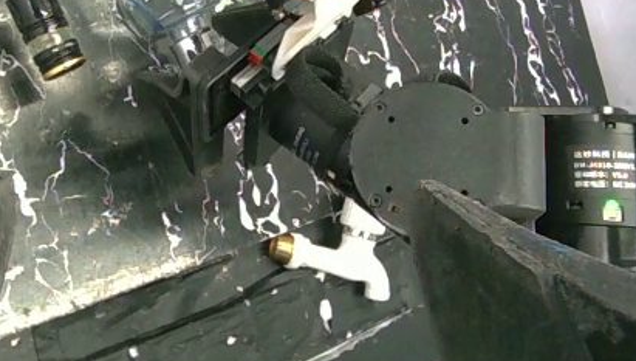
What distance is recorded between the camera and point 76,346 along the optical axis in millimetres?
438

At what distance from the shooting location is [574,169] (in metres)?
0.29

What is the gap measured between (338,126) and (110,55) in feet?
0.71

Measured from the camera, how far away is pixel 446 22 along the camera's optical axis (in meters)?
0.68

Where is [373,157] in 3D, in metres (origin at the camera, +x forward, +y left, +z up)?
(0.261, -0.020, 0.009)

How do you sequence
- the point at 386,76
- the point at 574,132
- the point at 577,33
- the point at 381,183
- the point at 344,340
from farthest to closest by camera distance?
1. the point at 577,33
2. the point at 386,76
3. the point at 344,340
4. the point at 574,132
5. the point at 381,183

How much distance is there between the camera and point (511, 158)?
0.848 ft

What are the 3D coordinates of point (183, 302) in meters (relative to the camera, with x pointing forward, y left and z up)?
(0.489, 0.099, -0.089)

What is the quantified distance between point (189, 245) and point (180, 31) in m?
0.16

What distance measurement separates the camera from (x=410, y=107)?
259 mm

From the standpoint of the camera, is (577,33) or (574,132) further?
(577,33)

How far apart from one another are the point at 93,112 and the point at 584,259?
0.40 meters

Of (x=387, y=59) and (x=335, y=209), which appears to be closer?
(x=335, y=209)

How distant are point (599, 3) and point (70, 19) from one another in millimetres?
652

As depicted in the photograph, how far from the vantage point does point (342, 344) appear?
570 mm

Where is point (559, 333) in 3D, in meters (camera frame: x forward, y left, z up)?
(0.092, -0.030, -0.019)

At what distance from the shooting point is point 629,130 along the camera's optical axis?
30.1cm

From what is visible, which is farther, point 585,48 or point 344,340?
point 585,48

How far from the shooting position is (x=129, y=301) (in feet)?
1.51

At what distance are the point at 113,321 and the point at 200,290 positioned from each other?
7.1 centimetres

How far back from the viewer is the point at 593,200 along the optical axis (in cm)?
29.1

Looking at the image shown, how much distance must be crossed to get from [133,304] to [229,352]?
0.284 feet

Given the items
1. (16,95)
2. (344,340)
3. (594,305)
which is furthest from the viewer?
(344,340)
